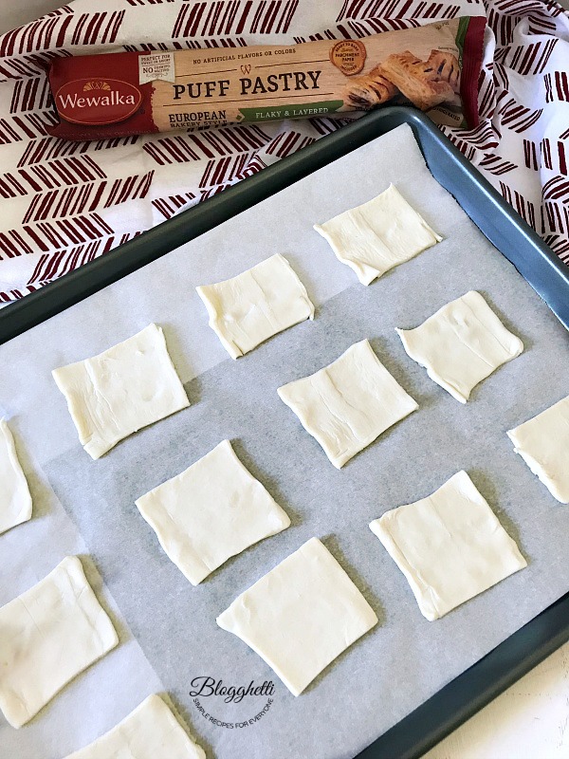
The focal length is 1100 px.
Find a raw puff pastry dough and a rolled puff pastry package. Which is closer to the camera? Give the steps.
Raw puff pastry dough: pixel (301, 616), depth ≈ 55.8 cm
Rolled puff pastry package: pixel (271, 81), depth ≈ 67.0 cm
Depths: 55.8 < 67.0
Closer to the camera: raw puff pastry dough
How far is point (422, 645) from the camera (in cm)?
55.5
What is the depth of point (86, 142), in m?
0.69
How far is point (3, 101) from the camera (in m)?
0.68
